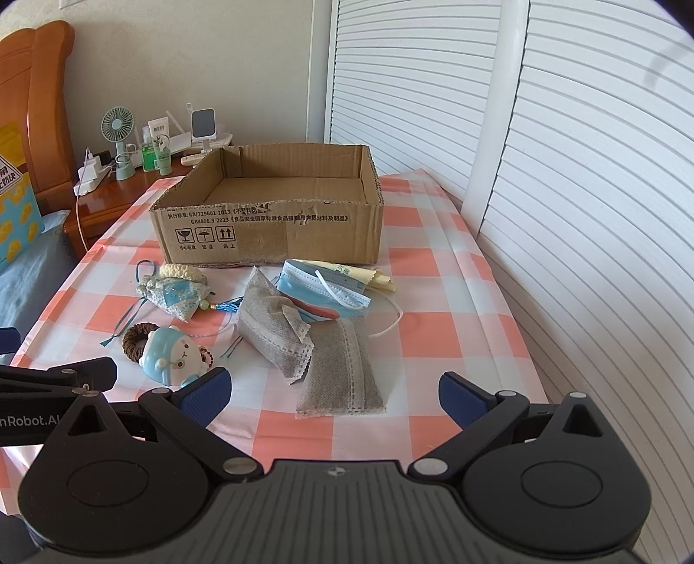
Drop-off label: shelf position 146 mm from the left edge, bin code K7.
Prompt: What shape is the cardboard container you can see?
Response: It is rectangular.

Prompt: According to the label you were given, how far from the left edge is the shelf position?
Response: The shelf position is 146 mm from the left edge.

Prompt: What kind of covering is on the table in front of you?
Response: A pink and white checked tablecloth

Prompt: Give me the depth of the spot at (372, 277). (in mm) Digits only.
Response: 292

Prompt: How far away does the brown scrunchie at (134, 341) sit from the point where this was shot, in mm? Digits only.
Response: 260

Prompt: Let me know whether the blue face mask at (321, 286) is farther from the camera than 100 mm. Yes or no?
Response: Yes

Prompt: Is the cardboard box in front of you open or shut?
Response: Open

